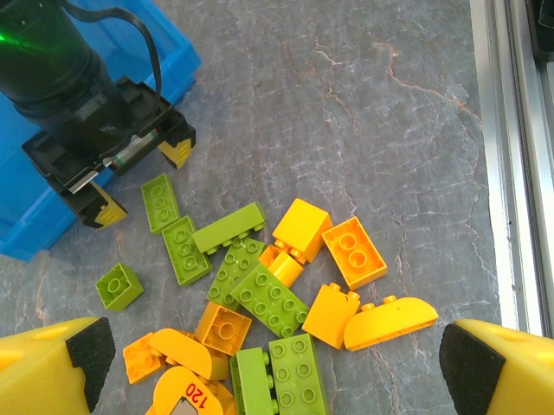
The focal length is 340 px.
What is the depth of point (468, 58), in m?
0.333
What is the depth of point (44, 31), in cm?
17.5
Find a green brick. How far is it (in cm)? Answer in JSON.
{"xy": [191, 264], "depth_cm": 31.9}
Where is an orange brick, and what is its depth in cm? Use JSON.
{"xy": [143, 363], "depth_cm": 28.6}
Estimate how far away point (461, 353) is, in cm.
8.4
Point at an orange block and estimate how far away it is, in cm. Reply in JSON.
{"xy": [358, 259], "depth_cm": 26.5}
